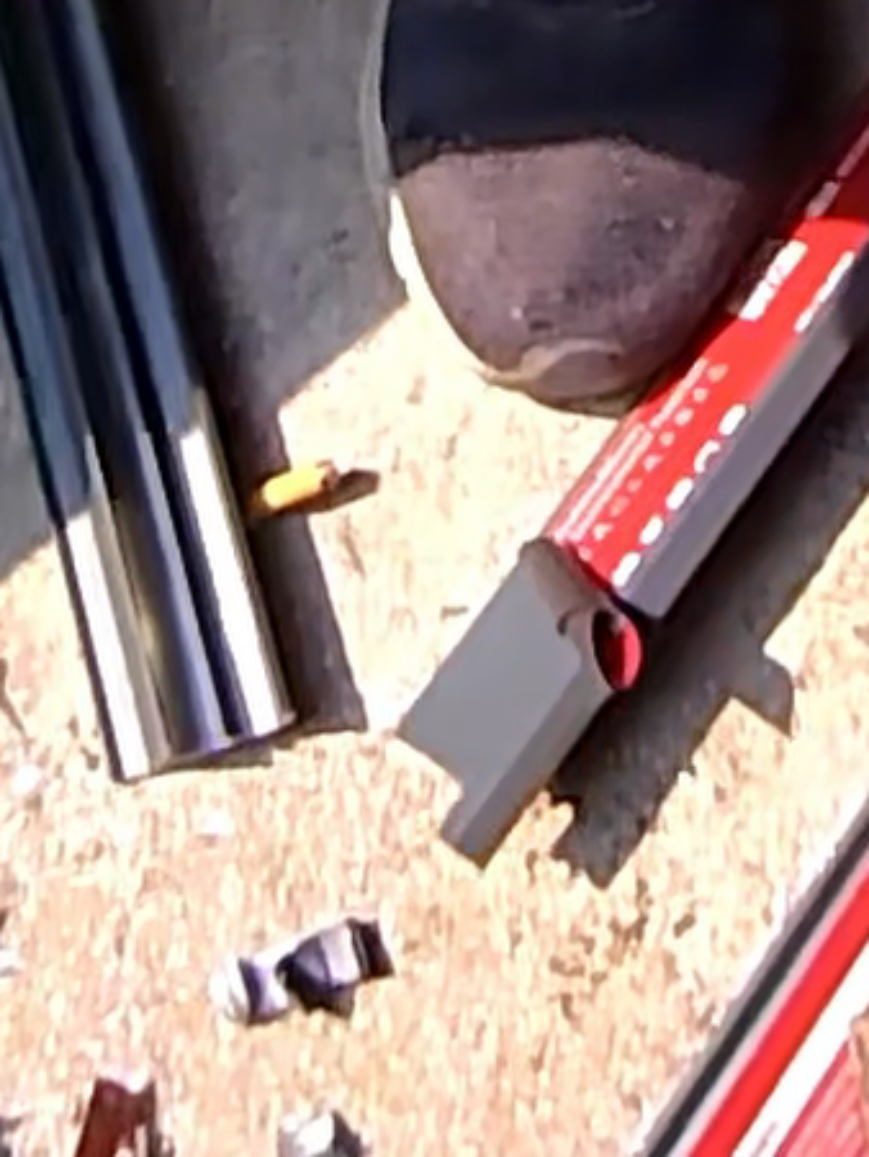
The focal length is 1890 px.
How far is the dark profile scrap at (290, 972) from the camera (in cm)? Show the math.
Edges: (220, 1011), (389, 950)
Real size: about 4.2 cm
Size in pixels = sqrt((389 - 220)^2 + (1011 - 950)^2) = 180 px
Depth = focal length * real size / size in pixels = 1890 * 4.2 / 180 = 44.1 cm
